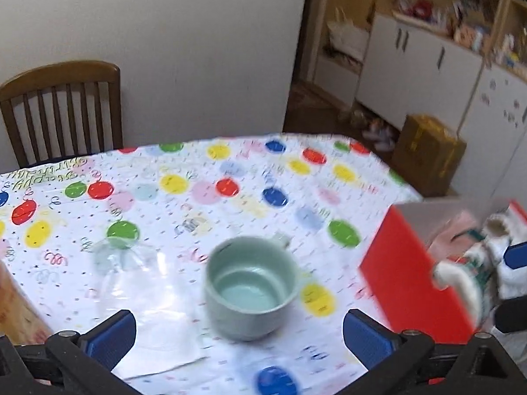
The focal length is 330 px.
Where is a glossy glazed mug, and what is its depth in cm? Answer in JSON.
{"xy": [251, 279], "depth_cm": 33.6}
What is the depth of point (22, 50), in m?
0.759
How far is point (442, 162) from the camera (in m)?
1.608
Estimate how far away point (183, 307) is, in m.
0.330
